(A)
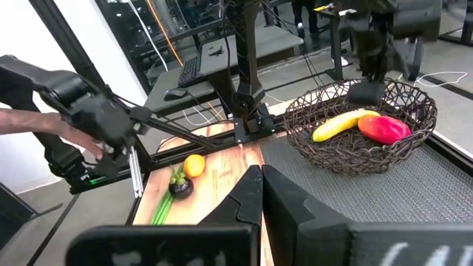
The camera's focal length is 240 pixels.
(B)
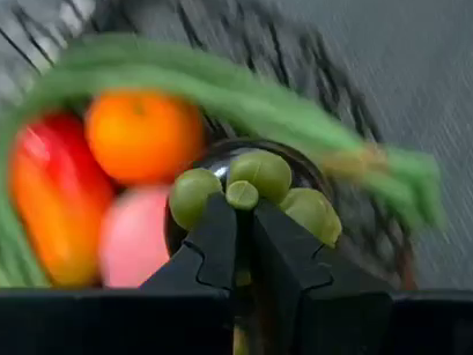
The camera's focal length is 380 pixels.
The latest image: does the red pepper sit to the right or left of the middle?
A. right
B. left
B.
